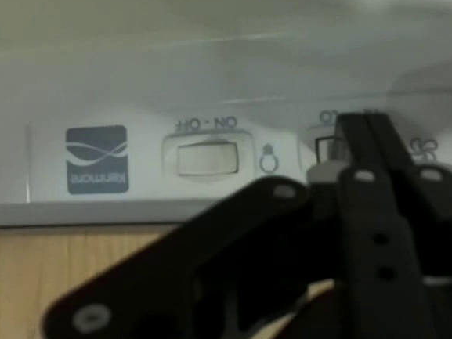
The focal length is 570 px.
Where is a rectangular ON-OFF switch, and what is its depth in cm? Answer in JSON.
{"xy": [210, 157], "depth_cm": 18.7}
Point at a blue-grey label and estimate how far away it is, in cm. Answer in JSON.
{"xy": [95, 144], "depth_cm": 19.7}
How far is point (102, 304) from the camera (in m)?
0.088
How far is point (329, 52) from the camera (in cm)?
18.1
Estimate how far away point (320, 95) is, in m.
0.181
